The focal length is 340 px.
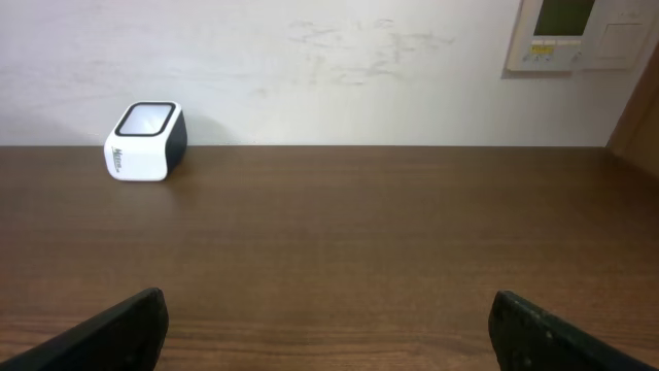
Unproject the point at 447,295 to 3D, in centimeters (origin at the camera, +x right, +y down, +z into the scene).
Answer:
(11.6, 10.6, 31.9)

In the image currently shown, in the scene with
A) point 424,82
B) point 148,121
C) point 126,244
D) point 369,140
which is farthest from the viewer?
point 369,140

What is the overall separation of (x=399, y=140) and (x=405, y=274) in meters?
0.351

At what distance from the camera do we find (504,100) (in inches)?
23.98

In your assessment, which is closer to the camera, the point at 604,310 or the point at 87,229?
the point at 604,310

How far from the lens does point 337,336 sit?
27.9cm

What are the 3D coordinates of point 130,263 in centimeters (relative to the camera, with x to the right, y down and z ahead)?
(-20.7, 8.3, 35.0)

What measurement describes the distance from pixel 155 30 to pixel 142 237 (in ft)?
1.140

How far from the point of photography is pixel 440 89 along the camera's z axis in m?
0.595

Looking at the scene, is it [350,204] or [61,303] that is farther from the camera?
[350,204]

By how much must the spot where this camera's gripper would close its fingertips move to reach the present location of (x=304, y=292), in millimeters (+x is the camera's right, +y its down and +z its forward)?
(-21, 68, 225)

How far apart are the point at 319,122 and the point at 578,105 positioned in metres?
0.485

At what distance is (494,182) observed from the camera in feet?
1.710

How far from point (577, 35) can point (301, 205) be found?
54.7 centimetres

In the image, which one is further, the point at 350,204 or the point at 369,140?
the point at 369,140

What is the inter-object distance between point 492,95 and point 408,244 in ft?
1.248

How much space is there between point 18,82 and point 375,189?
631mm

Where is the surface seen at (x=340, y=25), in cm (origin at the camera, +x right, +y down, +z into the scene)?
(2.2, -25.7, 53.8)

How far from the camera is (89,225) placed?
0.407 meters

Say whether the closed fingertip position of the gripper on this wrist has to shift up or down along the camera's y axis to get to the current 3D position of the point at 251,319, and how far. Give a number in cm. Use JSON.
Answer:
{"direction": "down", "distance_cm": 8.4}

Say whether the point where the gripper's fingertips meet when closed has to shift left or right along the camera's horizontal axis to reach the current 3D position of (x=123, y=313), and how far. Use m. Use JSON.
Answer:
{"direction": "left", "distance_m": 0.046}

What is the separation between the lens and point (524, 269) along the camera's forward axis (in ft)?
1.157

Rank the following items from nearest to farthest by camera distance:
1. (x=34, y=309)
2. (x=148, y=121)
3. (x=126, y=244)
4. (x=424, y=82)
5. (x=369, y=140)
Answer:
1. (x=34, y=309)
2. (x=126, y=244)
3. (x=148, y=121)
4. (x=424, y=82)
5. (x=369, y=140)

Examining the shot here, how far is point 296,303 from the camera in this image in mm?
309

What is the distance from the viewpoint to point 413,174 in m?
0.537

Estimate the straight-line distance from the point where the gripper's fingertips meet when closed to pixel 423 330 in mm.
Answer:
227

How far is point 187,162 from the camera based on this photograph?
565mm
